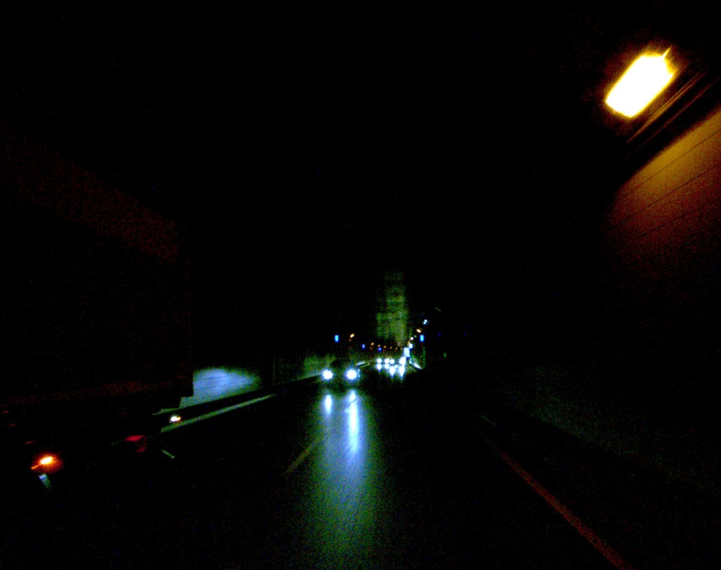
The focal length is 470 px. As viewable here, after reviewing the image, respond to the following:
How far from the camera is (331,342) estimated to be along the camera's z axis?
42.8 m

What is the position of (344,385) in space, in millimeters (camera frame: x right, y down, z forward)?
(-997, 5651, 26015)

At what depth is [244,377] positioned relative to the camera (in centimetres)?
1878

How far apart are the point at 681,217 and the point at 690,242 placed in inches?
14.1

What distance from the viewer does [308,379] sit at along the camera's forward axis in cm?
3042

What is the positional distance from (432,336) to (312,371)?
10466 mm

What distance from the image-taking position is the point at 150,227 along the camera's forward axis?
4391 mm

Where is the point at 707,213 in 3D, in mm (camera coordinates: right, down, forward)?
(3139, -641, 4217)

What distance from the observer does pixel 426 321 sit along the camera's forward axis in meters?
37.5

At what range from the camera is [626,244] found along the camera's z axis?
5.65m

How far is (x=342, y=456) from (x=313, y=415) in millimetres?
5720

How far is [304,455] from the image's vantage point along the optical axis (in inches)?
307

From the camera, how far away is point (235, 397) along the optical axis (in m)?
17.7

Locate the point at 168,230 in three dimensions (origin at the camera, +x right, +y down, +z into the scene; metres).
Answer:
(-1.82, -0.48, 4.78)

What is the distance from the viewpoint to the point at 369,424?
11216 mm

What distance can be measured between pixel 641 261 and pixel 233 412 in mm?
12296
